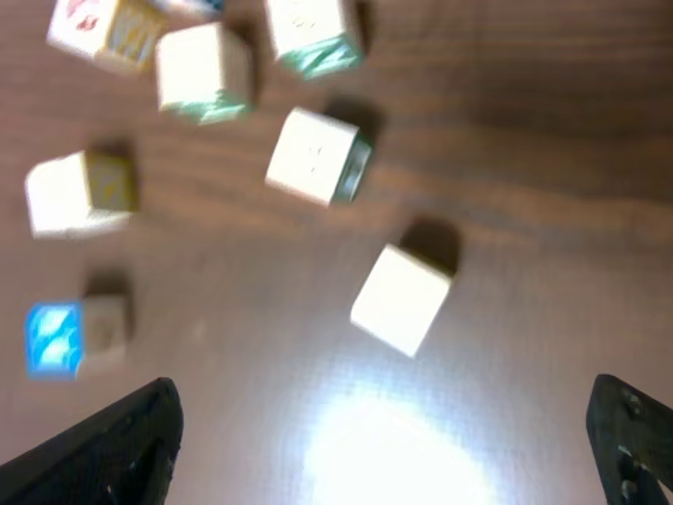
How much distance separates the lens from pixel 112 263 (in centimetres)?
25.5

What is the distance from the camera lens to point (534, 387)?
186mm

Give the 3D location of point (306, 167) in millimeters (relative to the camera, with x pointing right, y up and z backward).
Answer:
(-12, 34, -185)

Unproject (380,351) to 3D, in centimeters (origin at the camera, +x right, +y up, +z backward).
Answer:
(2.1, -4.5, -20.8)

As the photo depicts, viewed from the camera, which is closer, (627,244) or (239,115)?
(627,244)

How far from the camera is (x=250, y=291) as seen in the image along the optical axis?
0.229m

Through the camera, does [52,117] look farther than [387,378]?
Yes

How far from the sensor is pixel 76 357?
223 mm

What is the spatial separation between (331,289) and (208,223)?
0.239 ft

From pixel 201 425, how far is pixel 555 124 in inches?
8.73

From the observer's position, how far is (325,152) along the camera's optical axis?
0.599ft

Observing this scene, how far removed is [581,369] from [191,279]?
0.188m

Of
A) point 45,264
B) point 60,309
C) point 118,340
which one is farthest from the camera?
point 45,264

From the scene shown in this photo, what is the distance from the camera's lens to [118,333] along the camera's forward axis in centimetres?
24.9

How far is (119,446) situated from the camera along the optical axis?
7.8cm

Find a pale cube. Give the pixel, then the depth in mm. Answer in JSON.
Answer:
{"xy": [401, 298], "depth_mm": 174}

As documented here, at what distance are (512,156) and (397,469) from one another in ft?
0.489

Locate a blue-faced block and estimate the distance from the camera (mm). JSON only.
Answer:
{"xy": [56, 338], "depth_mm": 227}

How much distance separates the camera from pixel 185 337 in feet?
0.791
